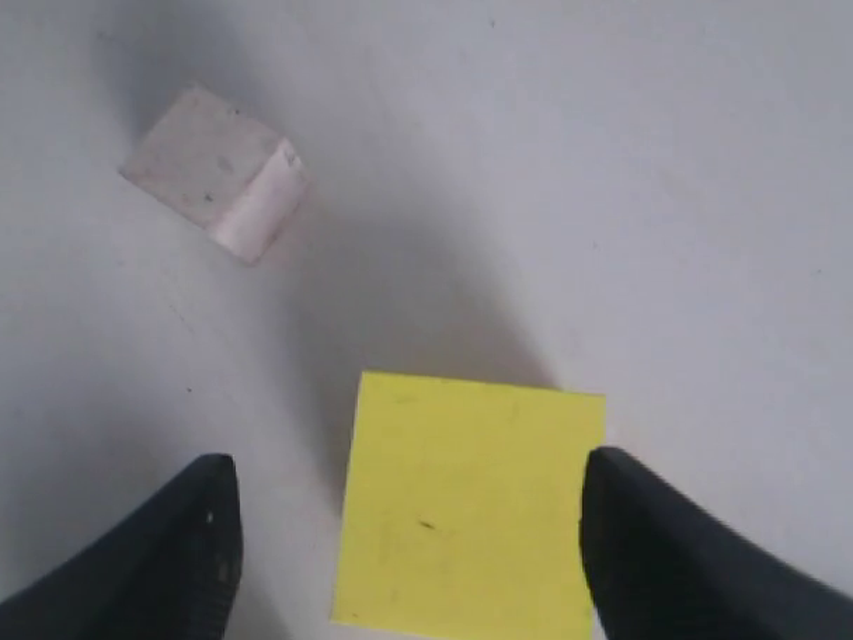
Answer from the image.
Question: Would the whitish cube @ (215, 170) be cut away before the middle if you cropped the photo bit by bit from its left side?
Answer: Yes

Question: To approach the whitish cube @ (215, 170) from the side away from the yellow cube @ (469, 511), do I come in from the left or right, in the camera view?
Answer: Left

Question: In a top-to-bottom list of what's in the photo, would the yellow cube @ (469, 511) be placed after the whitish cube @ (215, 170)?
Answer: Yes

